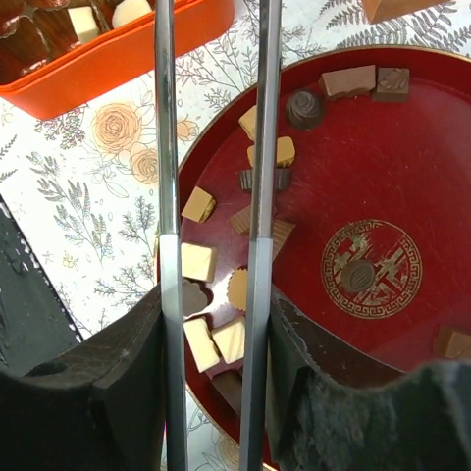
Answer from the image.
To tow the red plate seen at column 452, row 177 further from the centre of the photo, which side of it should the rope be tied to, left or right?
Answer:
right
For a person standing where the camera is and facing the same way, which hand, left or right, is nearer to the red plate seen at column 452, row 177?
Answer:
right
